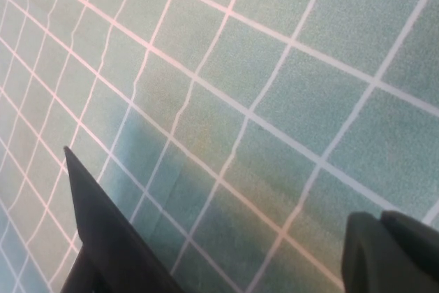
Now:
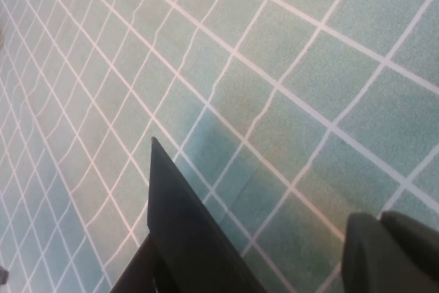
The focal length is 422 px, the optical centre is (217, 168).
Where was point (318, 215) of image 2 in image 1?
[246, 203]
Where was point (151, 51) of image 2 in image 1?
[69, 54]
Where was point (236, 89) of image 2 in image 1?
[156, 85]
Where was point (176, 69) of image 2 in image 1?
[97, 70]
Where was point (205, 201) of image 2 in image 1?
[140, 204]
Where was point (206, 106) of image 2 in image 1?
[130, 105]
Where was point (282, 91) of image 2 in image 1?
[199, 82]
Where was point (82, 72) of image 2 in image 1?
[5, 83]
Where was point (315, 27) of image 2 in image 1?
[223, 14]
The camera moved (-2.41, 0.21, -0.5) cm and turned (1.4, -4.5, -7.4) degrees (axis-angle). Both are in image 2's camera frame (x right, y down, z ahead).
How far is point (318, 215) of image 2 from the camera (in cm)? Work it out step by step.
Same point in image 1: (246, 203)
Lens distortion: small
Corrected for the turn = (246, 203) rotated by (-1.4, 4.5, 7.4) degrees = (274, 219)
Parallax in x = 274 - 318 = -44 px
Pixels from centre = 274 - 217 = 57 px
Depth = (focal length × move right - pixels from centre × move ahead) / parallax = (422 × (-2.41) - 57 × (-0.5)) / (-44) = (-1017.02 - (-28.5)) / (-44) = -988.52 / (-44) = 22.5 cm
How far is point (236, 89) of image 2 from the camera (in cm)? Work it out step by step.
Same point in image 1: (156, 85)
Lens distortion: small
Corrected for the turn = (156, 85) rotated by (-1.4, 4.5, 7.4) degrees = (200, 91)
Parallax in x = 200 - 236 = -36 px
Pixels from centre = 200 - 217 = -17 px
Depth = (focal length × move right - pixels from centre × move ahead) / parallax = (422 × (-2.41) - (-17) × (-0.5)) / (-36) = (-1017.02 - 8.5) / (-36) = -1025.52 / (-36) = 28.5 cm
